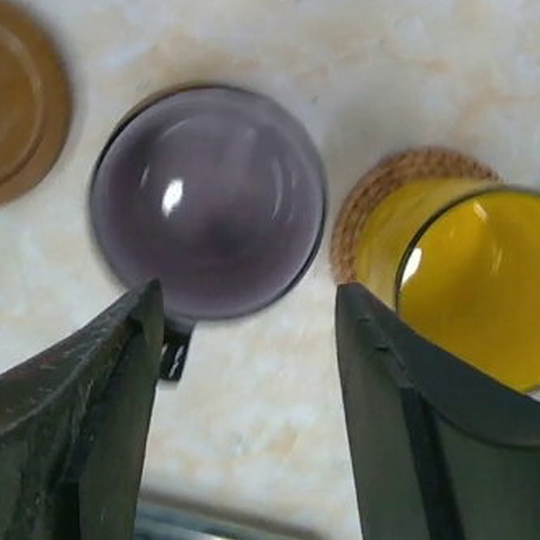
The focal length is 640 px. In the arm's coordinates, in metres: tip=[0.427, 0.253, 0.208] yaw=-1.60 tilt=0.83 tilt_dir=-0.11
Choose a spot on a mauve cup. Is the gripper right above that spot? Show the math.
Mauve cup: pixel (210, 187)
Where the gripper would land: (224, 229)
Offset right in the picture: about -0.007 m
Offset up in the picture: about 0.020 m
Picture right, in the arm's axes = (cos(yaw), sin(yaw)) = (cos(-1.60), sin(-1.60)) = (-0.029, -1.000)
Picture up, in the arm's axes = (-sin(yaw), cos(yaw)) = (1.000, -0.029)
Move = offset right * picture right + offset up * picture up = -0.007 * (-0.029, -1.000) + 0.020 * (1.000, -0.029) = (0.020, 0.006) m
Goal = tip + move = (0.427, 0.253) + (0.020, 0.006) = (0.447, 0.259) m
Length of the move = sqrt(0.020^2 + 0.006^2) = 0.021 m
Lined up (within 0.02 m)? 0.021 >= 0.02, so no
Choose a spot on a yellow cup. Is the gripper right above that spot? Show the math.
Yellow cup: pixel (484, 265)
Where the gripper would land: (224, 229)
Offset right in the picture: about 0.137 m
Offset up in the picture: about -0.021 m
Picture right, in the arm's axes = (cos(yaw), sin(yaw)) = (cos(-1.60), sin(-1.60)) = (-0.029, -1.000)
Picture up, in the arm's axes = (-sin(yaw), cos(yaw)) = (1.000, -0.029)
Move = offset right * picture right + offset up * picture up = 0.137 * (-0.029, -1.000) + (-0.021) * (1.000, -0.029) = (-0.025, -0.136) m
Goal = tip + move = (0.427, 0.253) + (-0.025, -0.136) = (0.402, 0.117) m
Length of the move = sqrt((-0.025)^2 + (-0.136)^2) = 0.138 m
Lined up (within 0.02 m)? 0.138 >= 0.02, so no
